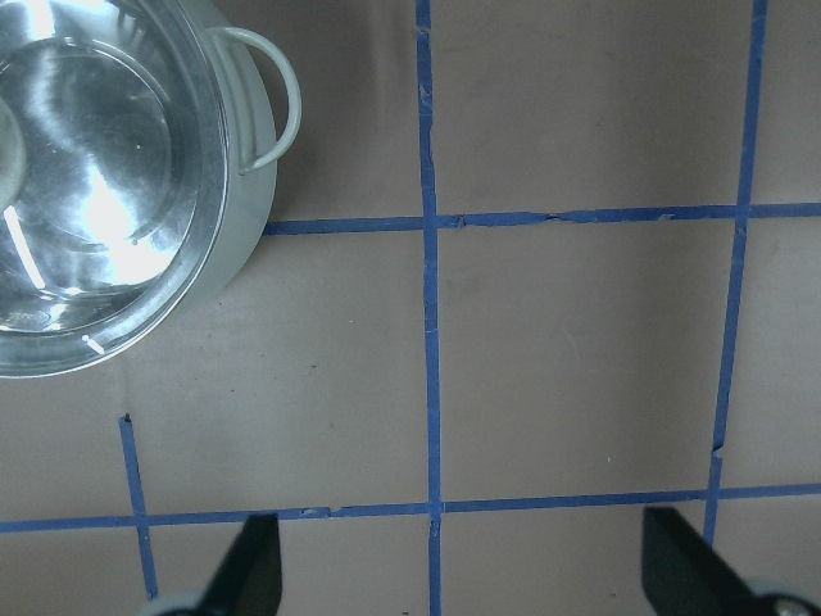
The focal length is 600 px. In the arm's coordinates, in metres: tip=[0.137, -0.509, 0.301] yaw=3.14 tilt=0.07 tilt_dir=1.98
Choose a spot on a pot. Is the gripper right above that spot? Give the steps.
Pot: pixel (141, 148)
Going straight down, the gripper lands at: (418, 314)
Offset right in the image ≈ -0.178 m
Offset up in the image ≈ 0.125 m
Image right, in the arm's axes = (cos(yaw), sin(yaw)) = (cos(3.14), sin(3.14)) = (-1.000, 0.002)
Image up, in the arm's axes = (-sin(yaw), cos(yaw)) = (-0.002, -1.000)
Move = offset right × image right + offset up × image up = -0.178 × (-1.000, 0.002) + 0.125 × (-0.002, -1.000) = (0.178, -0.125) m
Target = tip + move = (0.137, -0.509) + (0.178, -0.125) = (0.315, -0.634) m
Length of the move = √(0.178² + (-0.125)²) = 0.218 m
Lined up (within 0.02 m)? 0.218 ≥ 0.02, so no
